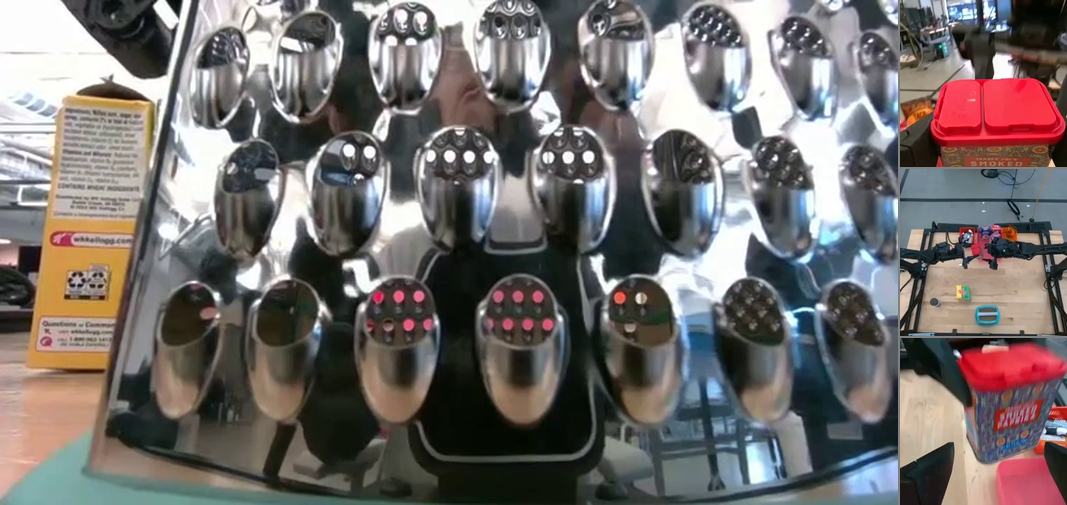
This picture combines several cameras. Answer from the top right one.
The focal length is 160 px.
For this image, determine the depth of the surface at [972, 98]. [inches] 3.6 inches
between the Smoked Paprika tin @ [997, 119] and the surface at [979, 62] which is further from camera the surface at [979, 62]
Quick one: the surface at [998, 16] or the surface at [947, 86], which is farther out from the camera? the surface at [998, 16]
